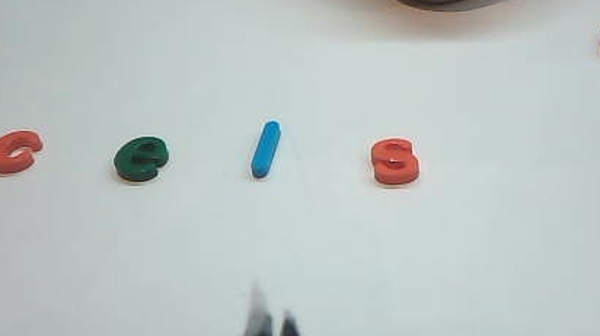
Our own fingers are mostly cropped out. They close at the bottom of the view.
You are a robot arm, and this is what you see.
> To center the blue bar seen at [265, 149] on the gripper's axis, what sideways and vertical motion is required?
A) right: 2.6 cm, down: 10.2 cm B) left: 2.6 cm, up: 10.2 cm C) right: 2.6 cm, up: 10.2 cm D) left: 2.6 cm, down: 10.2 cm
D) left: 2.6 cm, down: 10.2 cm
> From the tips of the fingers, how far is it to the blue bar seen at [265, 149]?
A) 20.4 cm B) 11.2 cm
A) 20.4 cm
